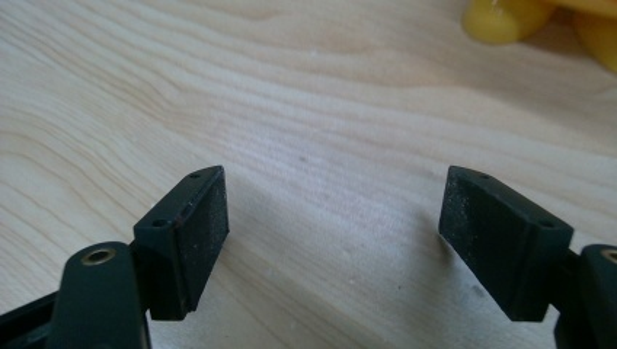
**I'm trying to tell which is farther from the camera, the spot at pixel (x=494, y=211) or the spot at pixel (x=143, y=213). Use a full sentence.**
Of the spot at pixel (x=494, y=211) and the spot at pixel (x=143, y=213), the more remote from the camera is the spot at pixel (x=143, y=213).

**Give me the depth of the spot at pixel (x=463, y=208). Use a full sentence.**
From where the picture was taken, the spot at pixel (x=463, y=208) is about 8.2 centimeters away.

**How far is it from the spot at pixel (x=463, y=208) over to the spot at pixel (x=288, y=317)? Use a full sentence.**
The spot at pixel (x=463, y=208) and the spot at pixel (x=288, y=317) are 5.8 centimeters apart.

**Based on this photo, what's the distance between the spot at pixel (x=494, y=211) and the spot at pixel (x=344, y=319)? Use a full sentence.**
Measured in 3D, the distance from the spot at pixel (x=494, y=211) to the spot at pixel (x=344, y=319) is 5.2 centimeters.

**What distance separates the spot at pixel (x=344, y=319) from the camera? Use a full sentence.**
In camera coordinates, the spot at pixel (x=344, y=319) has a depth of 9.4 centimeters.

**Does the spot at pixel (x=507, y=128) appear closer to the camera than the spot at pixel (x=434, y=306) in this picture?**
nope

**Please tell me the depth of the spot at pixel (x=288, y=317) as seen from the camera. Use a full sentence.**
Looking through the camera, the spot at pixel (x=288, y=317) is about 9.4 centimeters away.

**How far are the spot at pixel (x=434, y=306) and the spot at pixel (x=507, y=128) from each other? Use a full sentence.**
The direct distance between the spot at pixel (x=434, y=306) and the spot at pixel (x=507, y=128) works out to 7.6 centimeters.

